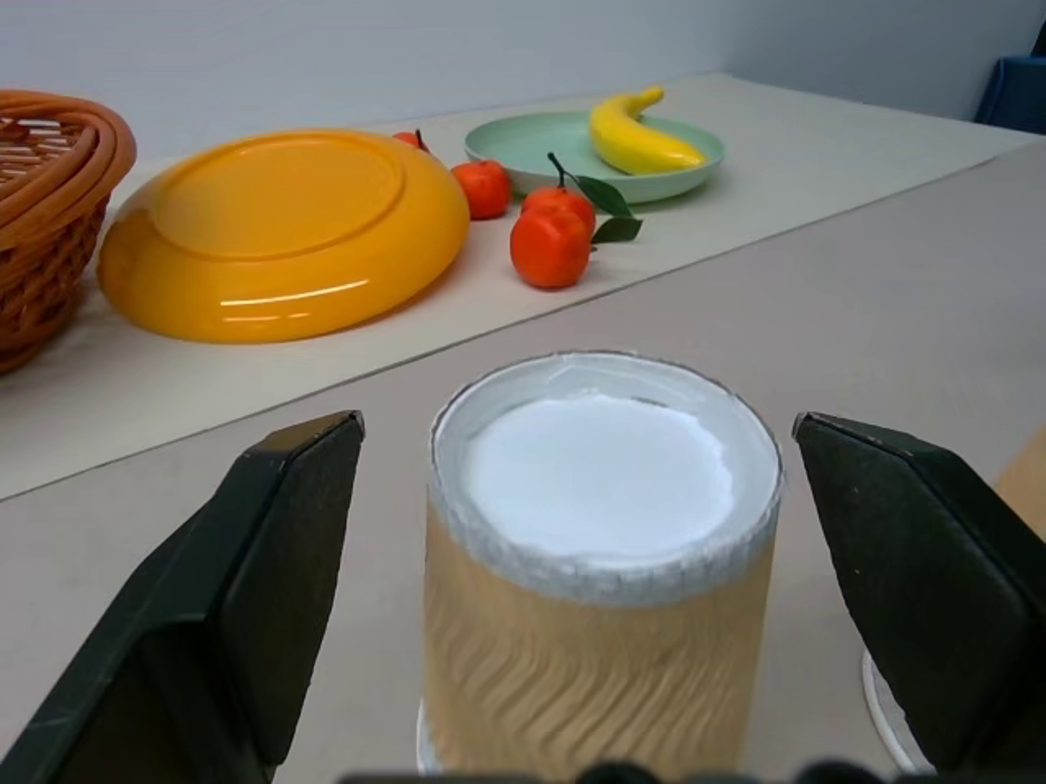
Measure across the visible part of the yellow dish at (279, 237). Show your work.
Real size ≈ 18.1 cm
Opposite edges: (99, 263), (468, 210)
Apparent size = sqrt((468 - 99)^2 + (263 - 210)^2) = 373 px
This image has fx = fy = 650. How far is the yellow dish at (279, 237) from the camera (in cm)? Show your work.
Distance from the camera = focal length * real size / apparent size = 650 * 18.1 / 373 = 31.5 cm
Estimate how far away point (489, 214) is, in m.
0.40
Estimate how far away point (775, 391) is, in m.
0.25
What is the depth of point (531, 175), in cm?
40.4
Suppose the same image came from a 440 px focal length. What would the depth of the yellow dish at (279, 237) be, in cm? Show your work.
Distance from the camera = focal length * real size / apparent size = 440 * 18.1 / 373 = 21.4 cm
